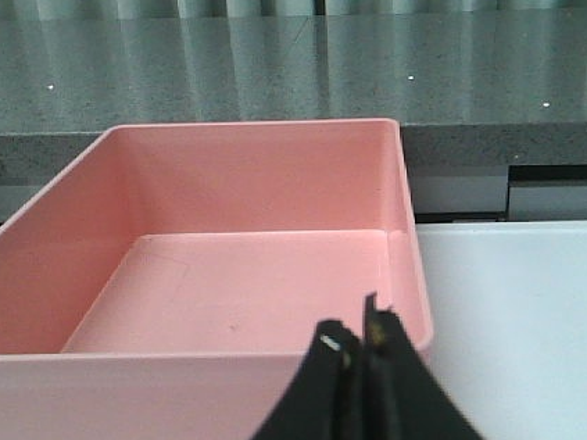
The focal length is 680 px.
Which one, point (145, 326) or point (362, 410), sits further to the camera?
point (145, 326)

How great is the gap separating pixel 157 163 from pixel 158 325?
155 mm

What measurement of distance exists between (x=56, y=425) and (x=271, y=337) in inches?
6.82

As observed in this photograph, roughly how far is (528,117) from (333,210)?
184mm

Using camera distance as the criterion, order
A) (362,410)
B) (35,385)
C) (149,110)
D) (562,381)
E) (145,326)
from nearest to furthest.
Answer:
1. (362,410)
2. (35,385)
3. (562,381)
4. (145,326)
5. (149,110)

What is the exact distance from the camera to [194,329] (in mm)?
475

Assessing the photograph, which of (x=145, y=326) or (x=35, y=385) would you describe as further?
(x=145, y=326)

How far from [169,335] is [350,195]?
19.5 cm

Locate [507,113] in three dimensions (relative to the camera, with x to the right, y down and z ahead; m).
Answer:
(0.186, -0.093, 0.581)

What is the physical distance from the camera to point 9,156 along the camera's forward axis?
0.61 metres

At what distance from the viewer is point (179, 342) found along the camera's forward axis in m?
0.46

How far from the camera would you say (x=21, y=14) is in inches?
48.84

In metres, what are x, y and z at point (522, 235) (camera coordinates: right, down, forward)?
(0.195, 0.013, 0.573)

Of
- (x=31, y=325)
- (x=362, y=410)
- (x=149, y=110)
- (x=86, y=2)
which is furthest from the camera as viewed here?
(x=86, y=2)

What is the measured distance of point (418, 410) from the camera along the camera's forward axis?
0.08m

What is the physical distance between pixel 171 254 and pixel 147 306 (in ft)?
0.25

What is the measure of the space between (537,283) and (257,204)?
23.8 centimetres

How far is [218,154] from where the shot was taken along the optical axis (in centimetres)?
57.2

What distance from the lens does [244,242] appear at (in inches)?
23.15

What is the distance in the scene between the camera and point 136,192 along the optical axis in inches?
23.29

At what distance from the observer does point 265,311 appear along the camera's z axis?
0.49 meters

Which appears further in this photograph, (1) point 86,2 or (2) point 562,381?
(1) point 86,2

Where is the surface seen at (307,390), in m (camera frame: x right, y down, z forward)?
(0.002, 0.022, 0.089)
